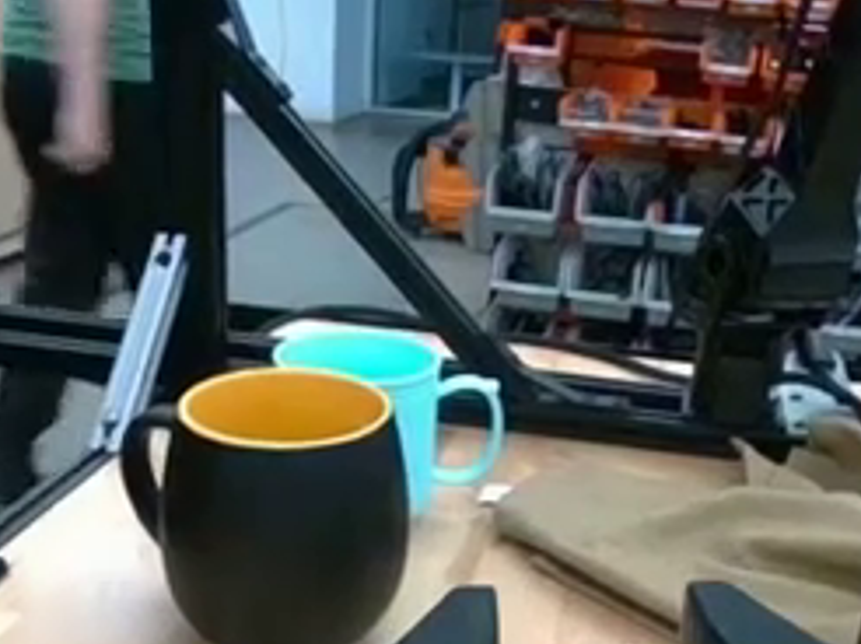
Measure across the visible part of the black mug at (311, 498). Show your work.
Real size ≈ 10.4 cm
Opposite edges: (166, 563), (399, 459)
Apparent size = √((399 − 166)² + (563 − 459)²) = 255 px
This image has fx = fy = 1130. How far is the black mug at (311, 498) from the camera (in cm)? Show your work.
Distance from the camera = focal length × real size / apparent size = 1130 × 10.4 / 255 = 46.1 cm
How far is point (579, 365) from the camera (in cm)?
86.3
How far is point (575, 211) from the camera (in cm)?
222.6
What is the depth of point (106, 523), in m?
0.590
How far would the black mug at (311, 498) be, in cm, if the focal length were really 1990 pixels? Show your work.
Distance from the camera = focal length × real size / apparent size = 1990 × 10.4 / 255 = 81.2 cm
